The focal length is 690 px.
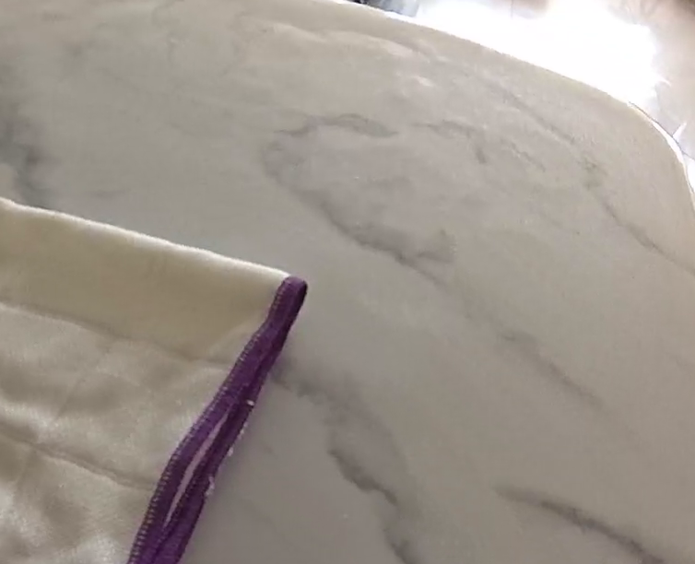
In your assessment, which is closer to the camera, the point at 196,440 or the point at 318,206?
the point at 196,440

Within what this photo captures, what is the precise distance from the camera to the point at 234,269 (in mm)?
267

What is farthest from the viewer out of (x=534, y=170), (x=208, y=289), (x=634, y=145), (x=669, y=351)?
(x=634, y=145)

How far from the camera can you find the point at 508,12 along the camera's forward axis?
2.542 m

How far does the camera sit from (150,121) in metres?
0.336

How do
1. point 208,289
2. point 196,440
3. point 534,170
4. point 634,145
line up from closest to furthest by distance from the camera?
1. point 196,440
2. point 208,289
3. point 534,170
4. point 634,145

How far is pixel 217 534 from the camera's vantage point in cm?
19.8

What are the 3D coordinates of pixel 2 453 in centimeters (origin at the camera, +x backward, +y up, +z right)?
(-19.3, -5.2, -10.9)

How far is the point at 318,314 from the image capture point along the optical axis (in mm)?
267

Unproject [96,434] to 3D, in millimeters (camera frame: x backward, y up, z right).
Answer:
(-207, -48, -80)

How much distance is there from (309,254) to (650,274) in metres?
0.181

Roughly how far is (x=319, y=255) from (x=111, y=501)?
13.8 centimetres

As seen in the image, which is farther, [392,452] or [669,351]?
[669,351]

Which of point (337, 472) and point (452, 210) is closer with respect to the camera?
point (337, 472)

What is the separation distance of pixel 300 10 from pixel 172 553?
1.250ft

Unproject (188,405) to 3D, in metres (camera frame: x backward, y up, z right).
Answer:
(-0.223, -0.041, -0.053)

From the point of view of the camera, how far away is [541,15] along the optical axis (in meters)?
2.613

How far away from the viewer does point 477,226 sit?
0.326 metres

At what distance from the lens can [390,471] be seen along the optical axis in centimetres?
22.7

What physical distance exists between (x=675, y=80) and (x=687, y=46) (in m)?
0.557

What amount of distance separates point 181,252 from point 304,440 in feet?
0.305

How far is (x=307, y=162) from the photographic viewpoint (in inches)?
13.09

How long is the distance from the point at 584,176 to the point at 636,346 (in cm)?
12.3
